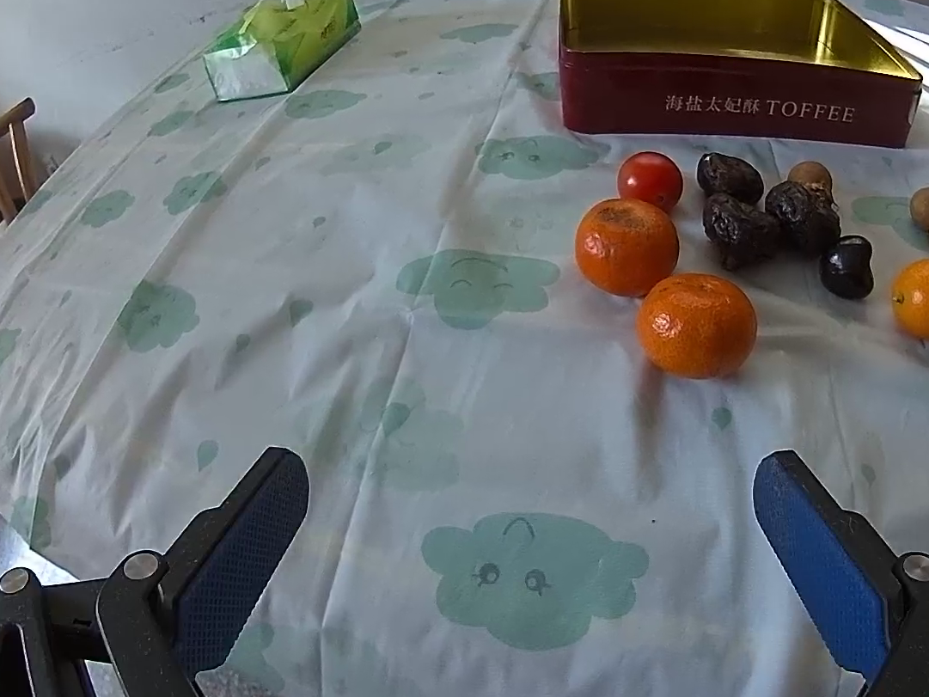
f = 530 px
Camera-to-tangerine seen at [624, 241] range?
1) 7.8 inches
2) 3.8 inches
1
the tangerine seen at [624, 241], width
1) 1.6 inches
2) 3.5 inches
1
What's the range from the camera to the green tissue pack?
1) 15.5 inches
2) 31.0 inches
1
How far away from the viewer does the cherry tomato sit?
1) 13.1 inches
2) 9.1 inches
2
